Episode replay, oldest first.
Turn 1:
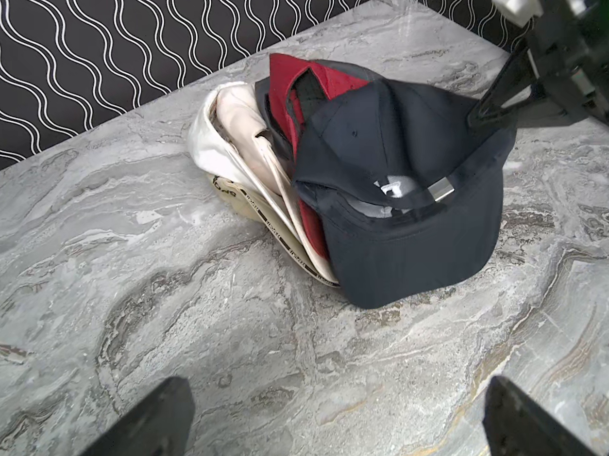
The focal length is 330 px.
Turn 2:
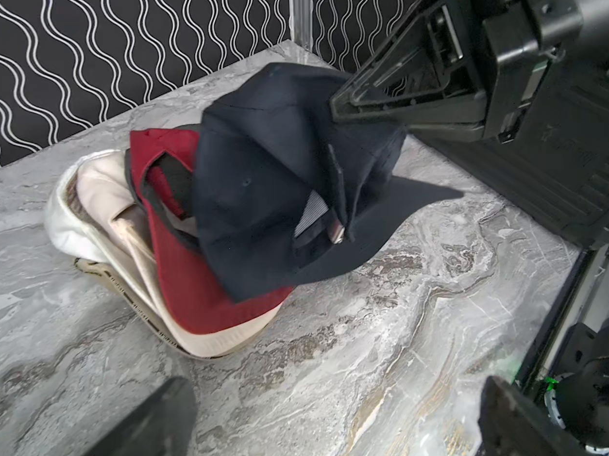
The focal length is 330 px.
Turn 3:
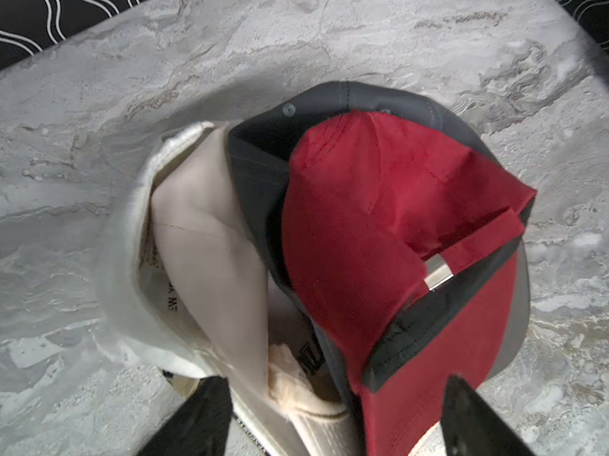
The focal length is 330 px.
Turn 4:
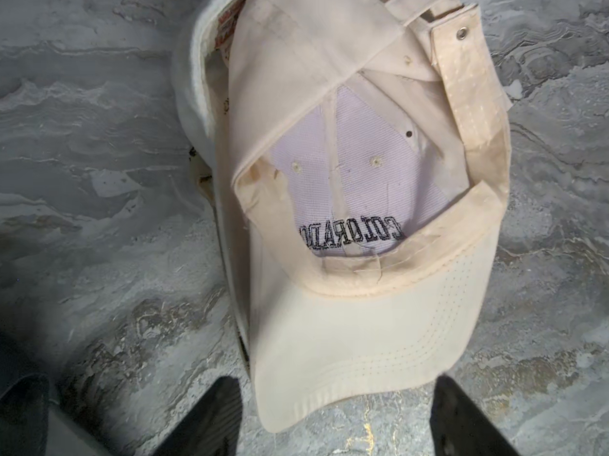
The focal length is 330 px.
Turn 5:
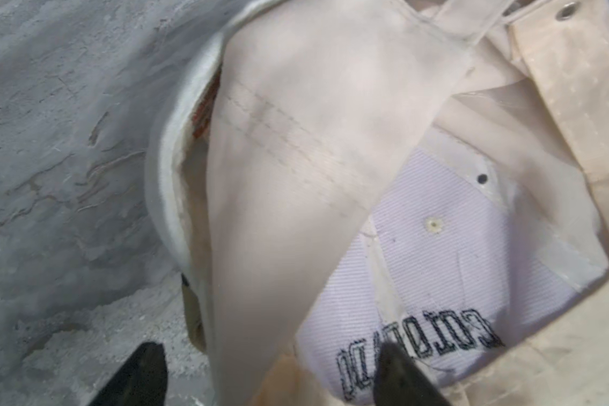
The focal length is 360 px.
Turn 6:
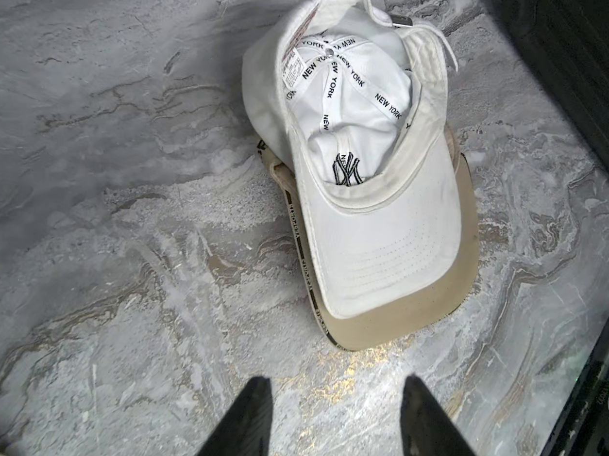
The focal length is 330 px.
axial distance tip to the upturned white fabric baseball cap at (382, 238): 183 millimeters
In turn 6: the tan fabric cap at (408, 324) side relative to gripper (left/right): Right
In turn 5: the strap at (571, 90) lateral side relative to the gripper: Right
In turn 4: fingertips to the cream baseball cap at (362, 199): 145 millimeters
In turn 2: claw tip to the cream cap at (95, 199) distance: 336 millimeters
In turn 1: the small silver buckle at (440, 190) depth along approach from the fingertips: 202 millimeters
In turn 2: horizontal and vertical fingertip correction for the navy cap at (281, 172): 38 millimeters left, then 8 millimeters up
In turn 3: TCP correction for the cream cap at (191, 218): 72 millimeters left, then 12 millimeters up
